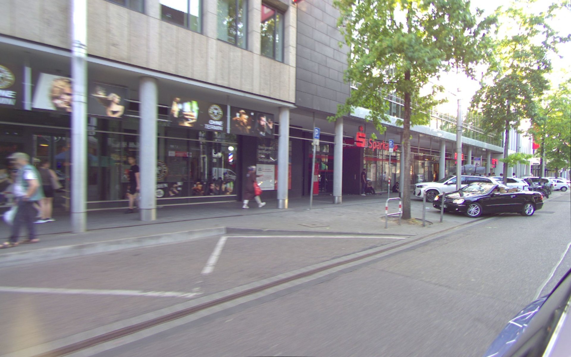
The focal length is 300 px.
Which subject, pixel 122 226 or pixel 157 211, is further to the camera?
pixel 157 211

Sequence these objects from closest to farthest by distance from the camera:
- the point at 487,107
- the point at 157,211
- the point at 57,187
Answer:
the point at 57,187 → the point at 157,211 → the point at 487,107

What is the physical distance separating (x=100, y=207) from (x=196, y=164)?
6787 millimetres

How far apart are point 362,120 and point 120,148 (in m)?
11.4

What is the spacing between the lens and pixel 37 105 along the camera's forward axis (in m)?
6.62

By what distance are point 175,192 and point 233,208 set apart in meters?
2.77

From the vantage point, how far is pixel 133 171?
9.41m

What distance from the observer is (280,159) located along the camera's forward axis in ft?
37.7

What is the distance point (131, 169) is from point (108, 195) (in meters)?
1.71

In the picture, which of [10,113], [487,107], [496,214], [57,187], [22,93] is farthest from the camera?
[487,107]

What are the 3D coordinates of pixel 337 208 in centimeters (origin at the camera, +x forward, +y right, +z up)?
(1185, 222, -129)

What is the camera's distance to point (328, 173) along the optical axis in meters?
22.3

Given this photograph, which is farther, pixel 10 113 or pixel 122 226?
pixel 10 113

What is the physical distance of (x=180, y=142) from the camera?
53.8ft

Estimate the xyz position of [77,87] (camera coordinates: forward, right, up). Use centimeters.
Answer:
(649, -449, 185)

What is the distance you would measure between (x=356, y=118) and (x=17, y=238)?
13089 mm

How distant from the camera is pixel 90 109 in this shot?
7.29 metres

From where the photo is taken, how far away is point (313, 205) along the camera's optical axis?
492 inches

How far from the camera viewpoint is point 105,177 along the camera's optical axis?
12423 mm

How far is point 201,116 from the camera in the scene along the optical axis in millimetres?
9178

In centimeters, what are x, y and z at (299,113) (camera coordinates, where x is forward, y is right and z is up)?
(1314, 78, 263)

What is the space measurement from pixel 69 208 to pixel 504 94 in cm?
2319

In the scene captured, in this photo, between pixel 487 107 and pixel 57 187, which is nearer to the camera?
pixel 57 187
